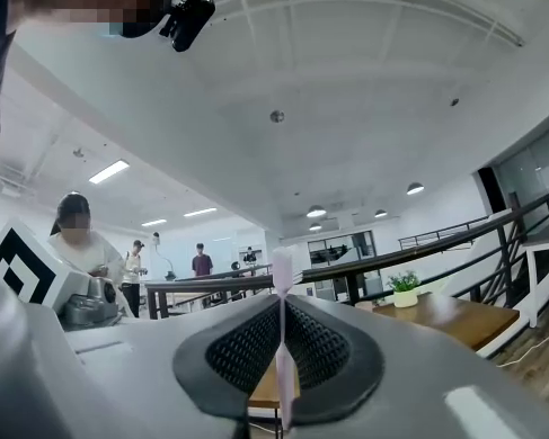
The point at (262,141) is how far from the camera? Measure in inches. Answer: Somewhere near 130.3 inches.
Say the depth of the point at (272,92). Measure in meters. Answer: 2.244 meters, roughly.
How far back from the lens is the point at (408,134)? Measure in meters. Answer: The camera is 3.202 meters from the point at (408,134).
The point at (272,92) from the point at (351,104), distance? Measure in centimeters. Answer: The distance is about 145.5 centimeters.
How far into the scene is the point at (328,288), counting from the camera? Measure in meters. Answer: Maybe 7.593 meters.
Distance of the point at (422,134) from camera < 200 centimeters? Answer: No.
